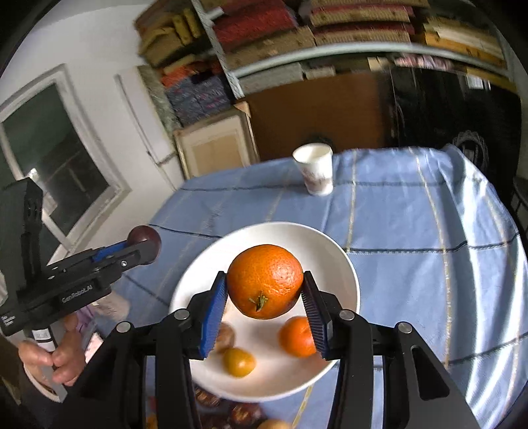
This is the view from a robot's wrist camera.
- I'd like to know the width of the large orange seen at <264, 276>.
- 1.7 in
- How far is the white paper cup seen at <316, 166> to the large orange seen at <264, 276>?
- 11.3 in
